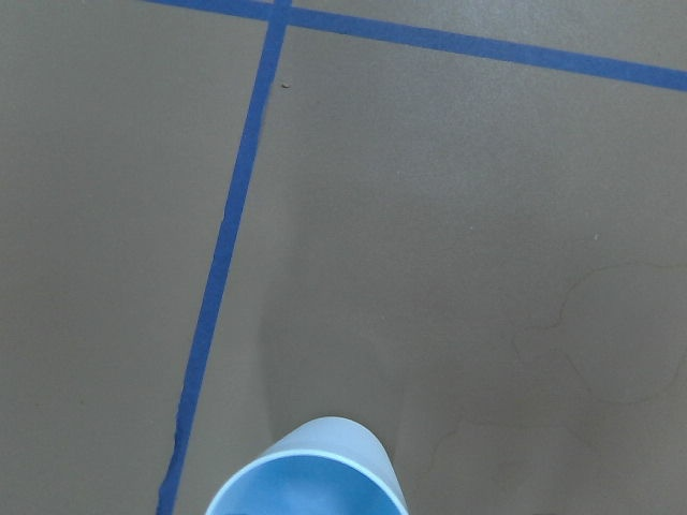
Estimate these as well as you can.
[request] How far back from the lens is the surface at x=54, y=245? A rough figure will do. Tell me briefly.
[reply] 27 centimetres, roughly.
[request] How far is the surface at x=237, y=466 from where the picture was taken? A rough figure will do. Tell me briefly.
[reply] 26 centimetres, roughly.
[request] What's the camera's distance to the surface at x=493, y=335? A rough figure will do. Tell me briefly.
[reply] The depth is 25 centimetres.
